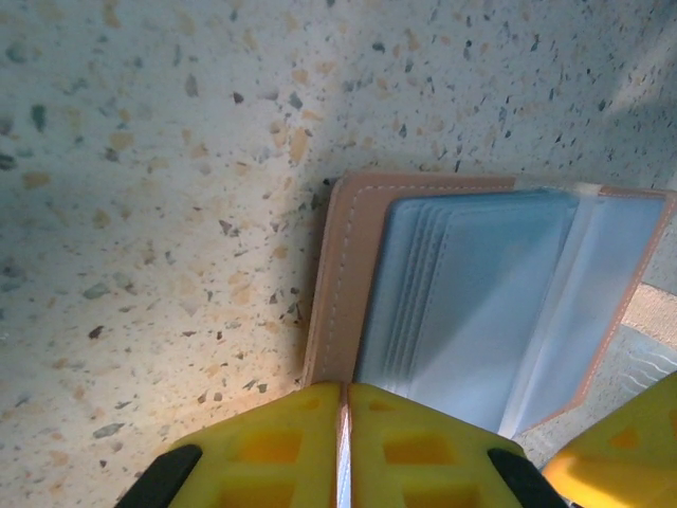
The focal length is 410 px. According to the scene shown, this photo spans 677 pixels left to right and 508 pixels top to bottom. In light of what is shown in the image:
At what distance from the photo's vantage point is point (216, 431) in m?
0.068

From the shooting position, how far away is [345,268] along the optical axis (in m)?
0.080

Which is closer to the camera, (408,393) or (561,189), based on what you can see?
(408,393)

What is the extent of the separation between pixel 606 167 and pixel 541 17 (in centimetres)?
7.4

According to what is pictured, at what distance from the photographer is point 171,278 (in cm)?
6.7

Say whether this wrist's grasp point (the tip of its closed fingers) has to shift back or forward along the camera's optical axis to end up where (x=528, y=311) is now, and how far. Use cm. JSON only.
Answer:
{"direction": "forward", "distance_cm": 2.6}

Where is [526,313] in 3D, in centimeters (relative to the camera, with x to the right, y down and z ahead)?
(5.4, 1.7, 11.8)

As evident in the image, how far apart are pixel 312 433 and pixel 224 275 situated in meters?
0.031

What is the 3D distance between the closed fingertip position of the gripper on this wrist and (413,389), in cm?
1.9

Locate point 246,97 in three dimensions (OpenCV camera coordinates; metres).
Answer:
(-0.014, -0.024, 0.063)

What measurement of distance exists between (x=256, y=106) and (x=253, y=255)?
26 millimetres

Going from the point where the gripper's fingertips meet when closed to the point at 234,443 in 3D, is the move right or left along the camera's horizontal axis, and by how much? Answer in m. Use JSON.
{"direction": "left", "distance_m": 0.018}

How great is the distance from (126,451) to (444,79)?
95mm

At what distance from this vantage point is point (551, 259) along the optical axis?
0.115 meters

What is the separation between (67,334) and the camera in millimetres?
61

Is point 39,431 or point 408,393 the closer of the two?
point 39,431

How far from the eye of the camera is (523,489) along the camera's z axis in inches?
2.08

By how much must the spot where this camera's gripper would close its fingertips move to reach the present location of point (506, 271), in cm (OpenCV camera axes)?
(4.1, -3.0, 1.1)

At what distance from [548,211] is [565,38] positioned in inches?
1.74

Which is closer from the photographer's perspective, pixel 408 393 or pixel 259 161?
pixel 259 161

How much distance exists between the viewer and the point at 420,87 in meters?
0.083

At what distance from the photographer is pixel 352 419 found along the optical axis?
72mm

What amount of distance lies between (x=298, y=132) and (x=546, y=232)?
2.89 inches

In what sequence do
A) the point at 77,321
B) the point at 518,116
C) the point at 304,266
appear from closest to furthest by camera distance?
the point at 77,321
the point at 304,266
the point at 518,116

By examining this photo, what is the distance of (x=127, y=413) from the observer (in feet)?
0.236

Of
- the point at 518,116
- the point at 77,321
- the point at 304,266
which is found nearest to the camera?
the point at 77,321

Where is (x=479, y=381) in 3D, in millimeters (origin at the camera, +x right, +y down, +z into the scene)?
(41, 37, 118)
